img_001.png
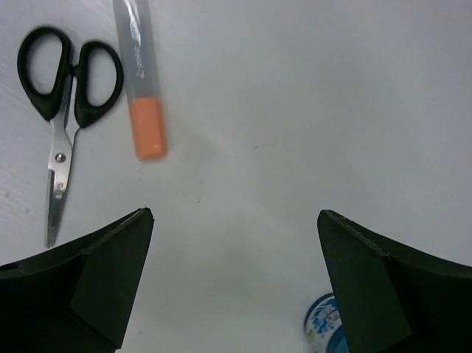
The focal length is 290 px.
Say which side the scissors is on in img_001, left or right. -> Left
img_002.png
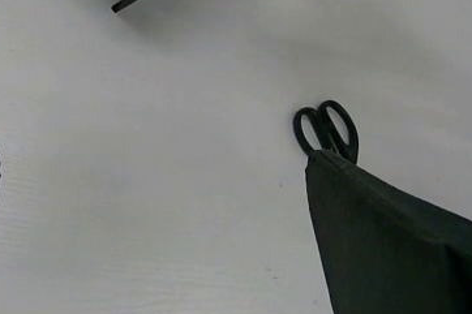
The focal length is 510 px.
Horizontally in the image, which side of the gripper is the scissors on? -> Right
